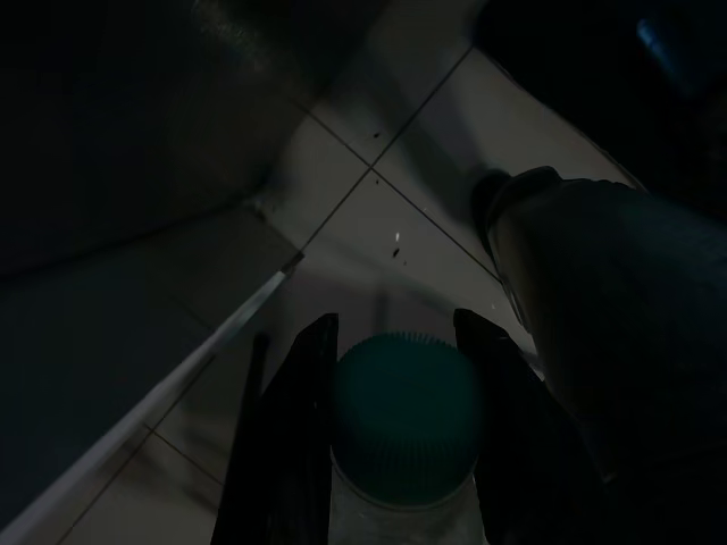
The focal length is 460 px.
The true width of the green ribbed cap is 0.025 m.
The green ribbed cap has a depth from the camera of 0.077 m.
